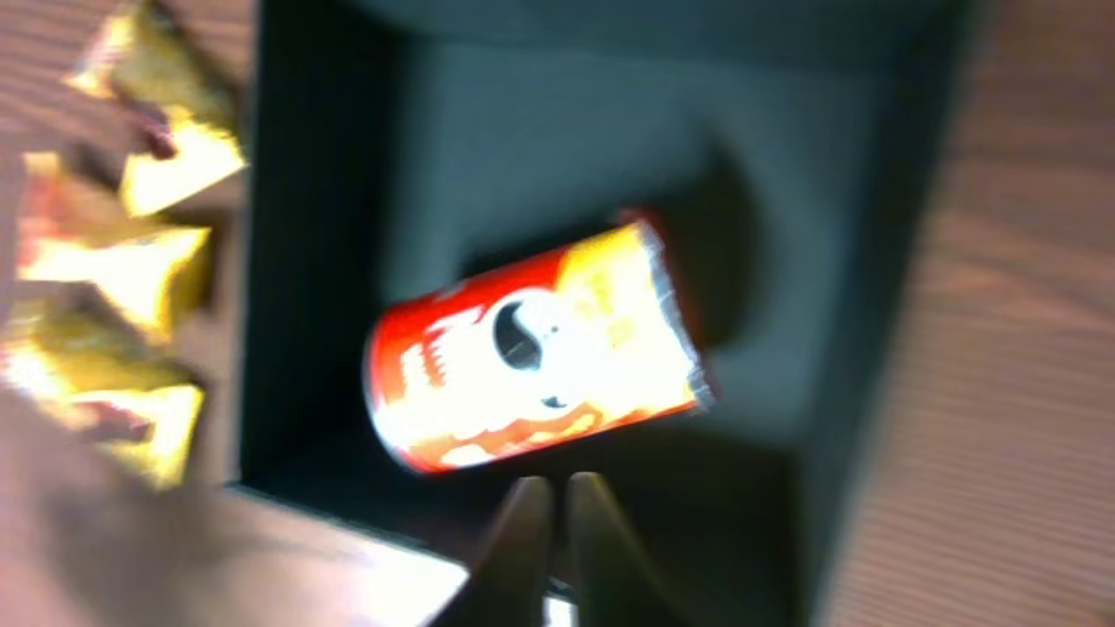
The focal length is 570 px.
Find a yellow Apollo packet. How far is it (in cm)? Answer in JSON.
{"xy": [122, 397], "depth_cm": 27.6}
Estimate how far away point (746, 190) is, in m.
0.211
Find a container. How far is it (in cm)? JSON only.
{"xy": [474, 121], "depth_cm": 23.7}
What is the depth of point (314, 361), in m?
0.227
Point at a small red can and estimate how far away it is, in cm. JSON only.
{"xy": [540, 356], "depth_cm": 16.6}
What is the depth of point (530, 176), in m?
0.233
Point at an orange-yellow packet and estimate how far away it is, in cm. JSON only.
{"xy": [141, 68], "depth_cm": 25.0}
